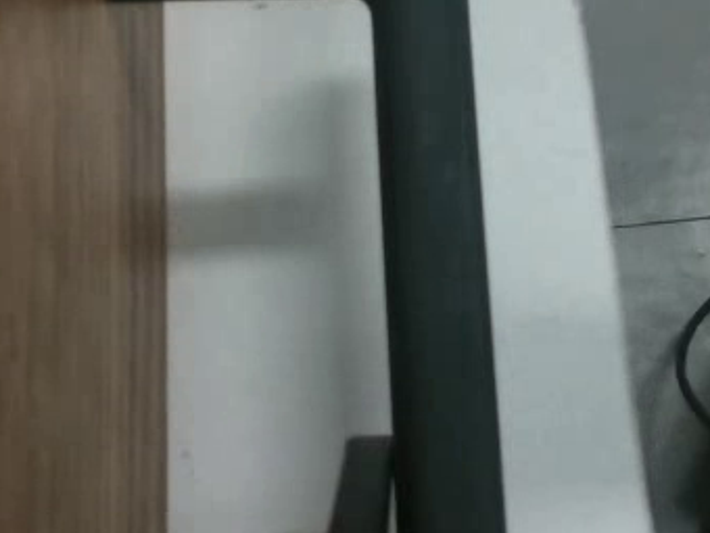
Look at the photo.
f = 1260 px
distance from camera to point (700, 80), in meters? 0.847 meters.
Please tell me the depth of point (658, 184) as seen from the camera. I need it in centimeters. About 83.3 centimeters from the camera.
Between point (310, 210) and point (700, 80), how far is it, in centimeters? Roughly 64.5 centimeters.
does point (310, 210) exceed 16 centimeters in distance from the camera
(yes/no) yes
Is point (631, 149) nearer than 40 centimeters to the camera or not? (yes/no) no
